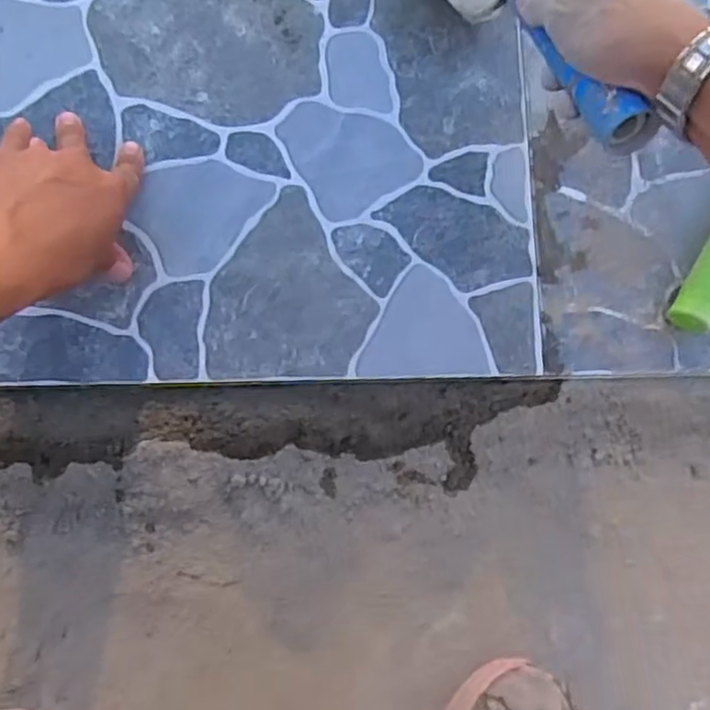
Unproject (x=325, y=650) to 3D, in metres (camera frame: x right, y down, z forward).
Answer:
(-0.022, 0.216, 0.516)

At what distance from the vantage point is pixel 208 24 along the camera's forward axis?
527 mm

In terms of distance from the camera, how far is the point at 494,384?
54.2 centimetres

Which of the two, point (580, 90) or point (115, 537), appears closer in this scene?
point (580, 90)

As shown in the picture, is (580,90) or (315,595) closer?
(580,90)

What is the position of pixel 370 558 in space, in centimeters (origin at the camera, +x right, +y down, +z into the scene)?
(1.1, 15.3, 53.3)

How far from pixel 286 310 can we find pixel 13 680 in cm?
31.9

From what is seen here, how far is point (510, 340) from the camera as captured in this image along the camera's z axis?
543 millimetres

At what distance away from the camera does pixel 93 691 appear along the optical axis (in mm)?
488

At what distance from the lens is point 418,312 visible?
533 millimetres

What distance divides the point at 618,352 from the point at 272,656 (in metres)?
0.347

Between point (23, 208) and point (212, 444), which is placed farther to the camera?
point (212, 444)

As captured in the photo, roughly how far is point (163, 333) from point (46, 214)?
135 millimetres

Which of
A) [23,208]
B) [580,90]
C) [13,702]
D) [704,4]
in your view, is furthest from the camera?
[704,4]

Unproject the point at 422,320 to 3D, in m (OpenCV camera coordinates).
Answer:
(0.051, -0.026, 0.534)

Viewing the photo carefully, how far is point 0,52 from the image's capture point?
496mm

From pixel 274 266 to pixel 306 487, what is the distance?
0.541 feet

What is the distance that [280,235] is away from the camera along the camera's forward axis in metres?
0.518

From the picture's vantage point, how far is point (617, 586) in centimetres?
56.7

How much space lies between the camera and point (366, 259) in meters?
0.529

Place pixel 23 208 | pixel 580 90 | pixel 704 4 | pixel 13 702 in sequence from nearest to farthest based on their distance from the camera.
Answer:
pixel 23 208
pixel 580 90
pixel 13 702
pixel 704 4

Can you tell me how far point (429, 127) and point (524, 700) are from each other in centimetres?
42.7

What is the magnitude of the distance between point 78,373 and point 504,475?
0.325 m
